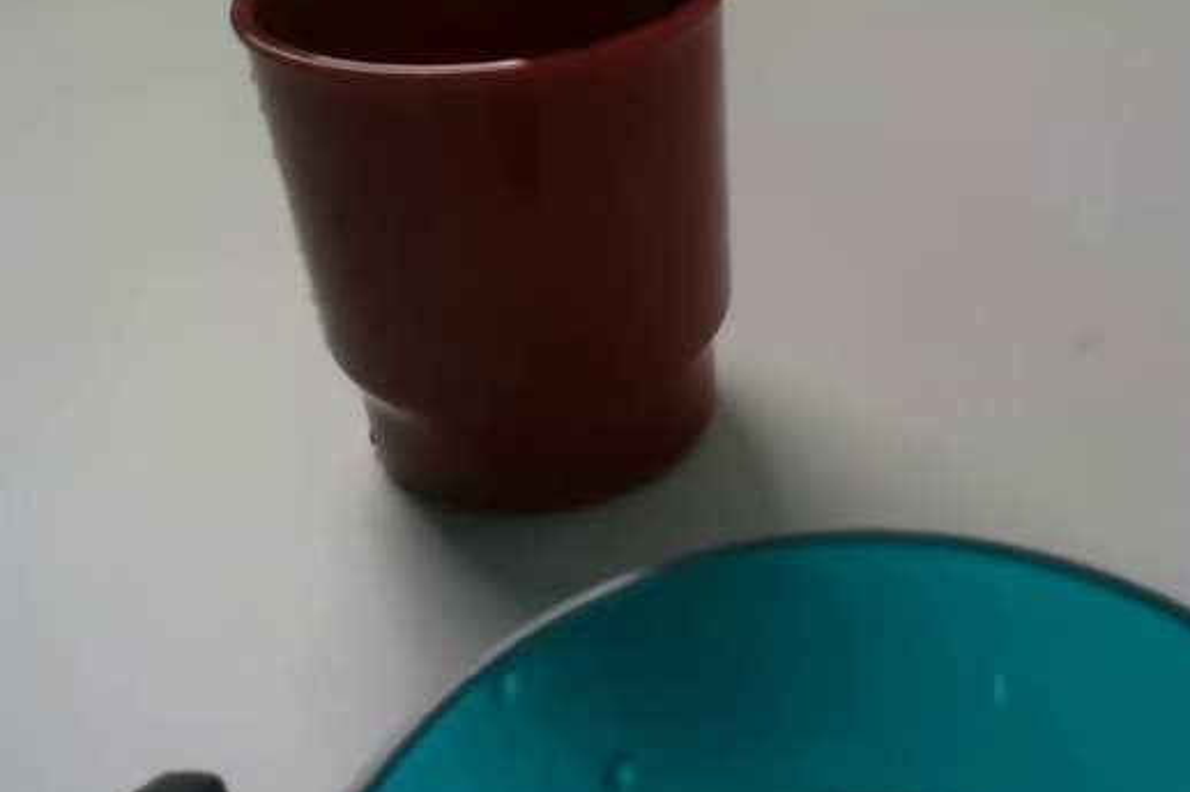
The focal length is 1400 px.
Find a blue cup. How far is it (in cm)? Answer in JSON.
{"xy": [917, 770], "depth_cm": 12.6}
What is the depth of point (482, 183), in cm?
21.5
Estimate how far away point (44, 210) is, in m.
0.375
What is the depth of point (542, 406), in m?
0.247
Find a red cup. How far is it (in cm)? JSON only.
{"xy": [489, 84], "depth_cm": 20.4}
